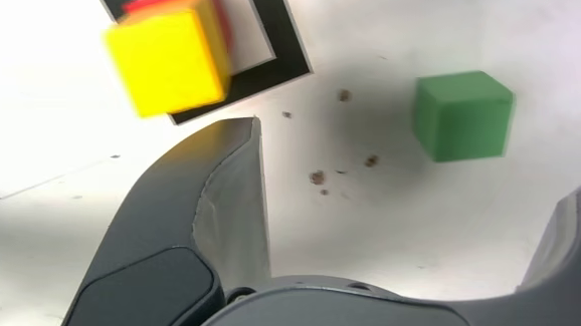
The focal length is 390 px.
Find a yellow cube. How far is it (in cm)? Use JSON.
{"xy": [166, 47], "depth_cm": 15.5}
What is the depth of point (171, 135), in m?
0.272
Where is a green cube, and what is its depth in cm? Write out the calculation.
Position in the image: (463, 109)
Endpoints: (414, 116), (510, 116)
Apparent size = 510 - 414 = 96 px
Physical size: about 5.3 cm
Depth = focal length * physical size / apparent size = 390 * 5.3 / 96 = 21.5 cm
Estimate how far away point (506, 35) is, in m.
0.231
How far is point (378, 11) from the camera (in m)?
0.225
